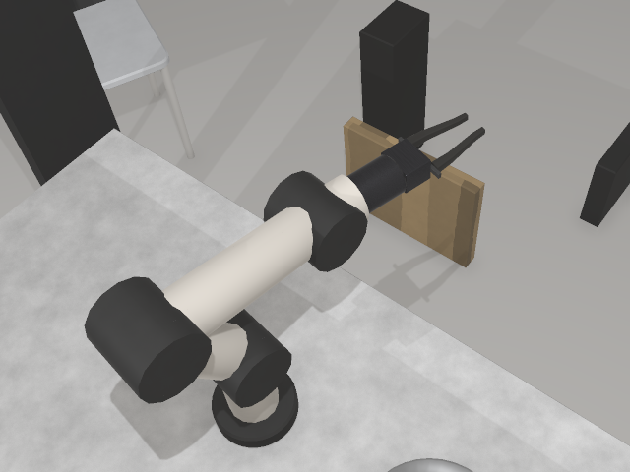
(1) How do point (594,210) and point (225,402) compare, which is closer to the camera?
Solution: Point (225,402)
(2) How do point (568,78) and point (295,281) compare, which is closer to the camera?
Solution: Point (295,281)
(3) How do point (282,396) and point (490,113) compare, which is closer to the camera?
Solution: Point (282,396)
